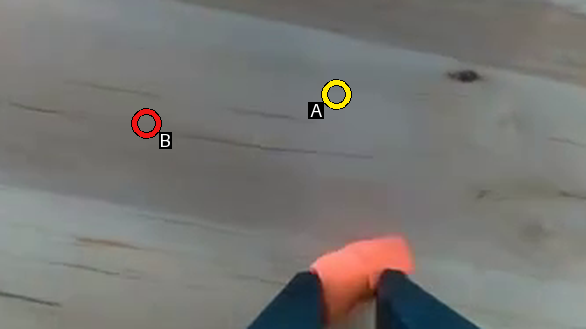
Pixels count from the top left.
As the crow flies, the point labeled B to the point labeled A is 4 centimeters.
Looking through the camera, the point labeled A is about 12 centimeters away.
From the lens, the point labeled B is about 11 centimeters away.
